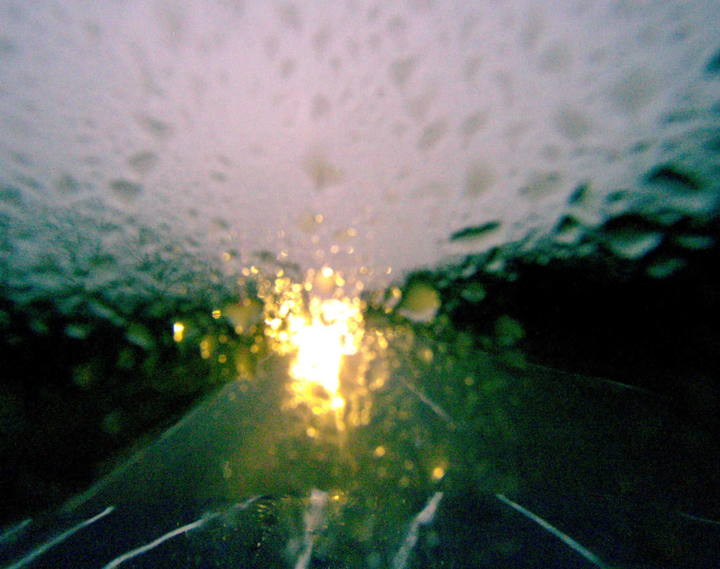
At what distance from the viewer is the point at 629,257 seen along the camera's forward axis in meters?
13.8

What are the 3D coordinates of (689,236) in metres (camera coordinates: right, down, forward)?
(9.67, -1.33, 11.82)

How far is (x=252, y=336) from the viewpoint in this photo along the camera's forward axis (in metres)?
25.9

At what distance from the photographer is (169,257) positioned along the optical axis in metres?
57.4

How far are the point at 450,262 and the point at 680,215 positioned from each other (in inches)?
922

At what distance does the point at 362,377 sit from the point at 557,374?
4.86 meters

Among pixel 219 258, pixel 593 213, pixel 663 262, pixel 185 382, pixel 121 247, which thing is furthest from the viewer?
pixel 219 258

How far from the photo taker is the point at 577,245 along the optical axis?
1668cm

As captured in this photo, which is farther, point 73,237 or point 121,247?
point 121,247

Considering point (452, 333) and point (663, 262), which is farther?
point (452, 333)

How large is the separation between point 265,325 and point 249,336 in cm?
655

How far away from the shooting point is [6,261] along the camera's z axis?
36.4m

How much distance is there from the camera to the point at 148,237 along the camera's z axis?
5900 centimetres

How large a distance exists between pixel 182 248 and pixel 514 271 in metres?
58.1

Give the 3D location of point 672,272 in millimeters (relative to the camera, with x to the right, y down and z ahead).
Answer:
(9873, -300, 12556)

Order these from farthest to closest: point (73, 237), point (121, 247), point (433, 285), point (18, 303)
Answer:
1. point (121, 247)
2. point (73, 237)
3. point (433, 285)
4. point (18, 303)

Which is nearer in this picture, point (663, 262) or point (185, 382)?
point (185, 382)

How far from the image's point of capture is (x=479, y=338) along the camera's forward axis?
19.5 metres

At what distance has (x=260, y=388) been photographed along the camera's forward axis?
7582mm

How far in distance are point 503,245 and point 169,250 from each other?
57215 mm

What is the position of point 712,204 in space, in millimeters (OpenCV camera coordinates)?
(9431, -2078, 10937)

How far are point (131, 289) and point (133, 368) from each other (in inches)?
2159

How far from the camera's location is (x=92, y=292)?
1689 cm
